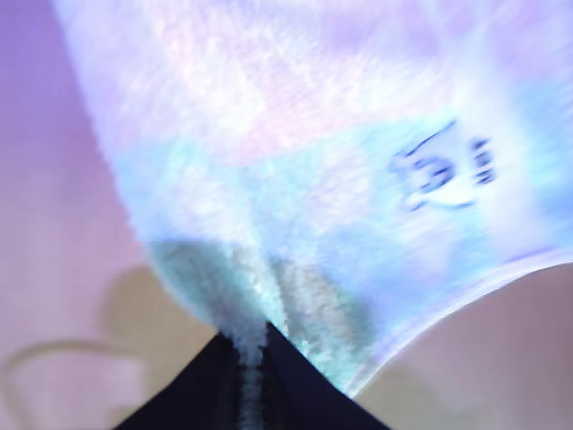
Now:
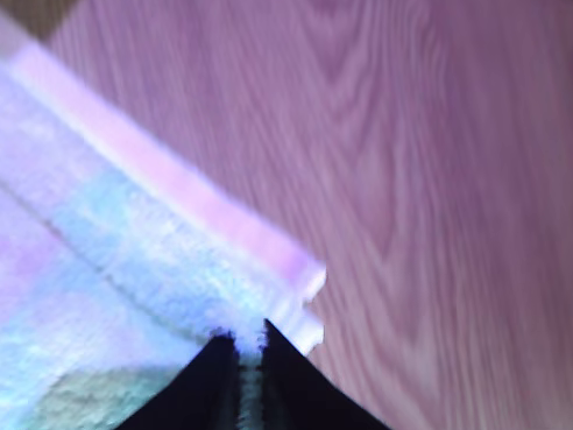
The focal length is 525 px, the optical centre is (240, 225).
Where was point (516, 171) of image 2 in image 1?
out of view
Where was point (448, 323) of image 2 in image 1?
out of view
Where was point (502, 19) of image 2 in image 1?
out of view
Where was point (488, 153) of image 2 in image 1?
out of view
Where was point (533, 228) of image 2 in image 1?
out of view
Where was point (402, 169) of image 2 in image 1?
out of view
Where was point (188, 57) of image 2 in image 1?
out of view
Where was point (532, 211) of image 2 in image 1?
out of view
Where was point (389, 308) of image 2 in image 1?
out of view
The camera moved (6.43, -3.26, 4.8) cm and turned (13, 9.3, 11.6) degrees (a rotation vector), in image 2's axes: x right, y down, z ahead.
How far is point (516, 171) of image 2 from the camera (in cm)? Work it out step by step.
Same point in image 1: out of view, so can't triangulate
Estimated depth ≈ 24.4 cm
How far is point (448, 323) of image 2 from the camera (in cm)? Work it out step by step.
Same point in image 1: out of view, so can't triangulate
Estimated depth ≈ 21.7 cm
